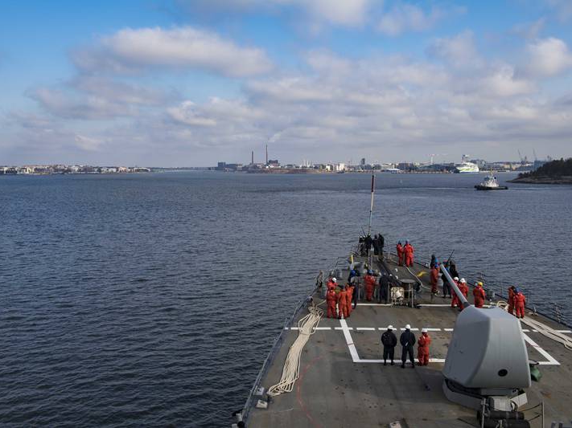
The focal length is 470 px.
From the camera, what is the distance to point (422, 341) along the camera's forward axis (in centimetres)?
1495

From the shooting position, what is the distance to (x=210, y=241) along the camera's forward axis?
5678cm

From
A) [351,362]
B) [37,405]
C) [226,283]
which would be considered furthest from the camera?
[226,283]

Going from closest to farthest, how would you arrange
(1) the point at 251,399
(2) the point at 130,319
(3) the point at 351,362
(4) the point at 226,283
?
(1) the point at 251,399 < (3) the point at 351,362 < (2) the point at 130,319 < (4) the point at 226,283

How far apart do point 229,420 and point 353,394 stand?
7236mm

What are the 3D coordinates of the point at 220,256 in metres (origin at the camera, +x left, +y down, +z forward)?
(6.59, 4.32, 47.68)

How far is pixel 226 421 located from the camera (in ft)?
60.0

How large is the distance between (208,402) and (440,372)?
983 centimetres

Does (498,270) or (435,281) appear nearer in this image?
(435,281)

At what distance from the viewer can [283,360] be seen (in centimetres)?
1548

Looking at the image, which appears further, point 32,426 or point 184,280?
point 184,280

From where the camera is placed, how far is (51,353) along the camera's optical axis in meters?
23.8

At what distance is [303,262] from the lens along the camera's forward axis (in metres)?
45.4

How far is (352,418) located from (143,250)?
42.5 meters

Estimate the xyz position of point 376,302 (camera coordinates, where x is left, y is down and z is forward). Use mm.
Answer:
(-4226, 4159, 22235)

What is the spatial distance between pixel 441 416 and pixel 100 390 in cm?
1476

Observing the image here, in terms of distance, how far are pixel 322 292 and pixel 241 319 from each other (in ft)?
24.5

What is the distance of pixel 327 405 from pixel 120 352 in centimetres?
1503

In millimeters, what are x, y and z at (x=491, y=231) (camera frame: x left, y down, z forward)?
(-29090, 2530, 67391)

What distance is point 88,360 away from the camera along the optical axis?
2300cm

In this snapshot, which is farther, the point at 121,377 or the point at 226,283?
the point at 226,283

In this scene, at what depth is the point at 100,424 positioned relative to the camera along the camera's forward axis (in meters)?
17.9

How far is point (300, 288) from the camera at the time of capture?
119ft
